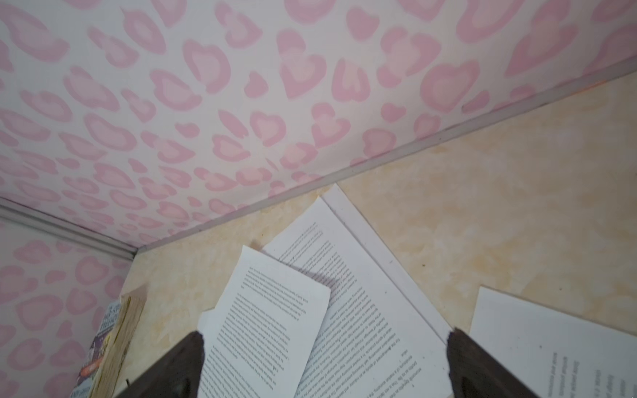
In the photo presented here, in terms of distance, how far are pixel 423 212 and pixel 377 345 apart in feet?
0.547

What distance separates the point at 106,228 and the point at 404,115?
778 mm

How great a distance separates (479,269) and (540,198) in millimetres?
101

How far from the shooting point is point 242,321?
15.51 inches

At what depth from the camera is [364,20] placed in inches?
11.10

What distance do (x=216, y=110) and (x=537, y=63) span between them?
44.2cm

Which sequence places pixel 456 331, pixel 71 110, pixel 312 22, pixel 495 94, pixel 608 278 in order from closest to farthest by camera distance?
pixel 456 331 < pixel 608 278 < pixel 312 22 < pixel 495 94 < pixel 71 110

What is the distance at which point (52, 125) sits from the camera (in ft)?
1.336

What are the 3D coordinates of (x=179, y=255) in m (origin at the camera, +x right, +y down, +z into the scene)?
(-0.330, 0.126, 0.587)

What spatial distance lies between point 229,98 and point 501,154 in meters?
0.376

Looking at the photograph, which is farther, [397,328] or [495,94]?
[495,94]

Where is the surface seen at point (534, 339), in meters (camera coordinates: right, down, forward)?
(0.196, 0.120, 0.214)

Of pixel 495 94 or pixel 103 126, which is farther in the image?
pixel 103 126

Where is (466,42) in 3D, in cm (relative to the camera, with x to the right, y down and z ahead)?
(17.8, -17.6, 29.5)

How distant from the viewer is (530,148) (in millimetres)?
295

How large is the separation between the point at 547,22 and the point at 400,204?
0.252m

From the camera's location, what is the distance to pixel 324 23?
0.938 ft

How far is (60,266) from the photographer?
63.0 cm

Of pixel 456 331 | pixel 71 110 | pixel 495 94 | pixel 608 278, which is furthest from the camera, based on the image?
pixel 71 110

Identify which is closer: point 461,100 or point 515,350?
point 515,350

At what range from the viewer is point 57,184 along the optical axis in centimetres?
52.3

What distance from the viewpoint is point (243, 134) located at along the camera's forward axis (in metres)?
0.412

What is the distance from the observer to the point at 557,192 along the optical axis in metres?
0.259
